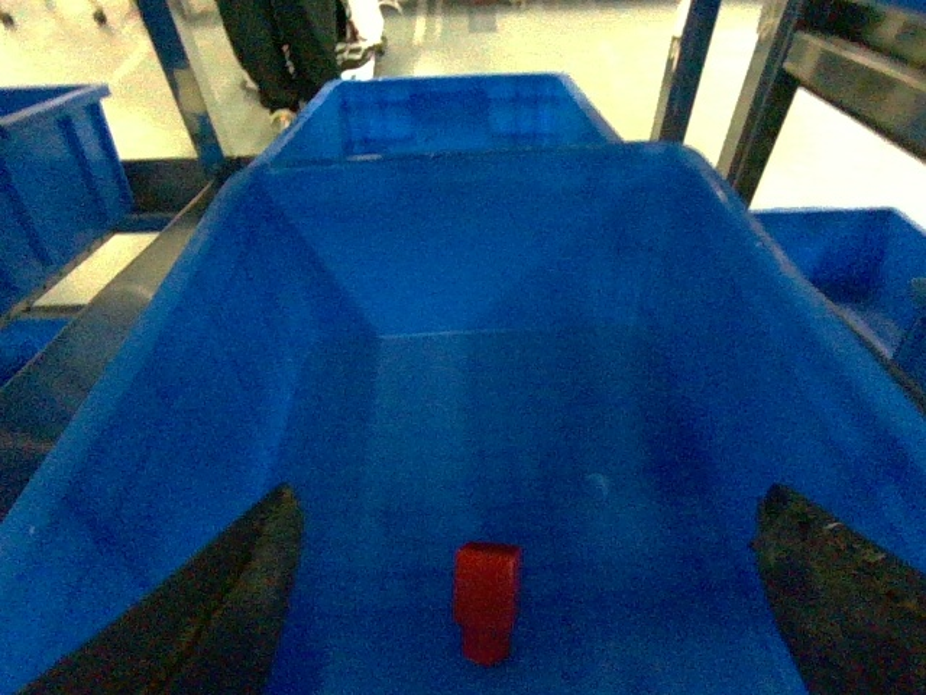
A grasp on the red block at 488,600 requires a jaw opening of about 3.1 cm.
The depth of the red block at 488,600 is 28.0 cm.
